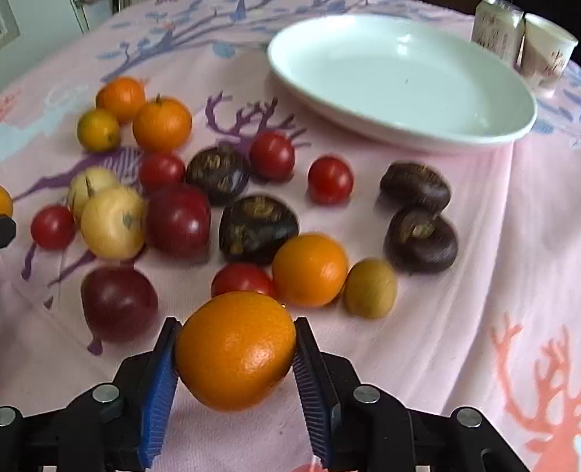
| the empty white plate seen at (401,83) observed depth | 0.30 m. |
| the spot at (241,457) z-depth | 0.12 m. |
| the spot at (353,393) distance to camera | 0.08 m. |
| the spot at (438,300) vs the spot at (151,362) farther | The spot at (438,300). |
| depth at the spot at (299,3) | 0.48 m. |
